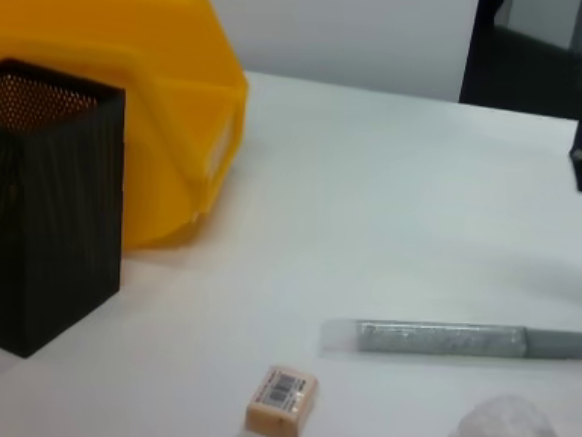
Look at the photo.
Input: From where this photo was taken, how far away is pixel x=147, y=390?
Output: Around 15.9 in.
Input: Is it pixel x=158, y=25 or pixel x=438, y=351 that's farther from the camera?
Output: Pixel x=158, y=25.
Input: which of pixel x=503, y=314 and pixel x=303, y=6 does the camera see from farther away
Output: Pixel x=303, y=6.
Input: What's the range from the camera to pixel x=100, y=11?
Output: Around 22.5 in.
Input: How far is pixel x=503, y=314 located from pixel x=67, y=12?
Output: Around 12.6 in.
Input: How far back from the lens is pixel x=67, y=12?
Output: Around 22.6 in.
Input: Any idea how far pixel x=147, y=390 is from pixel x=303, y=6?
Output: Around 19.6 in.
